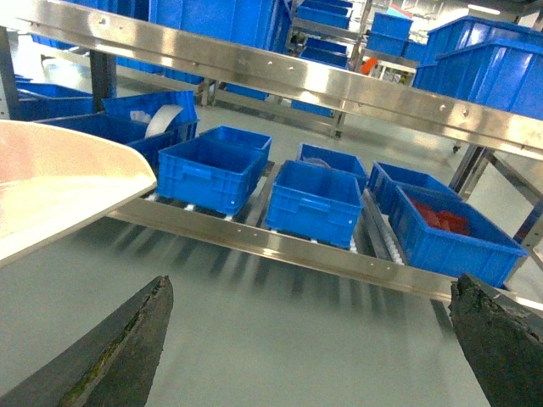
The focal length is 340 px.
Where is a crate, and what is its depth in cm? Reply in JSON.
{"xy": [316, 201], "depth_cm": 112.8}
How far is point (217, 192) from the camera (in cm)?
119.6
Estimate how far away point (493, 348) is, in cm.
8.1
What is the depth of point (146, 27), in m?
0.868
